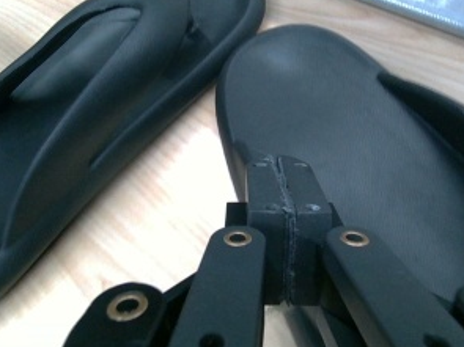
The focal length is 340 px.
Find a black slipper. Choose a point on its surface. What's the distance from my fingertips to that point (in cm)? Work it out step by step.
Where the fingertips would meet: at (274, 186), depth ≈ 11.2 cm
Black slipper: at (81, 102), depth ≈ 16.0 cm
Ahead = object depth - fingertip depth = 16.0 - 11.2 = 4.8 cm
Right of the fingertips ≈ -8.7 cm
Down from the fingertips ≈ -3.6 cm
Total distance = √(ahead² + right² + down²) = √(4.8² + (-8.7)² + (-3.6)²) = 10.6 cm
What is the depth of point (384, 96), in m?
0.172
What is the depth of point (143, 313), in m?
0.055
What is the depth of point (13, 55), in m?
0.284
